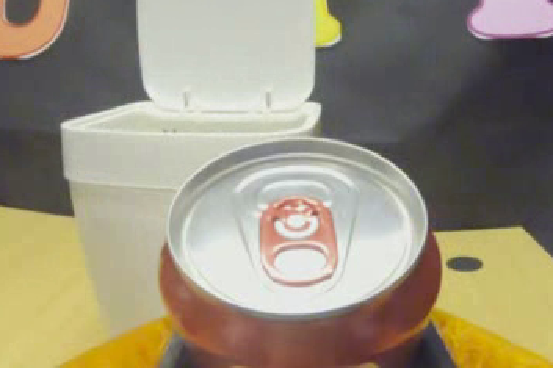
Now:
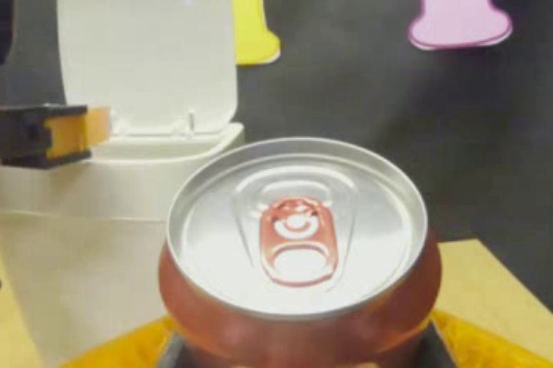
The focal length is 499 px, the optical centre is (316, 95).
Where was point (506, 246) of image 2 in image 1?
[551, 234]
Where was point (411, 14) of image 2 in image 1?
[470, 5]
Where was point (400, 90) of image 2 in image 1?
[457, 77]
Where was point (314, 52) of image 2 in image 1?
[374, 37]
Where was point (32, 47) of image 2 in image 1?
[95, 24]
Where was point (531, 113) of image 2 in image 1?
out of view
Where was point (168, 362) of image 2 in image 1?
on the gripper
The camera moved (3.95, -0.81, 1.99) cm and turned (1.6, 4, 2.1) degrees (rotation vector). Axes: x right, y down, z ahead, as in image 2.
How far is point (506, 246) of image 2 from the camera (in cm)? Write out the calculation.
In image 1: (551, 234)
Lens distortion: too large to triangulate
Estimated depth ≈ 77.8 cm
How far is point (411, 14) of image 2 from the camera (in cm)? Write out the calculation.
In image 1: (470, 5)
Lens distortion: too large to triangulate
Estimated depth ≈ 76.3 cm
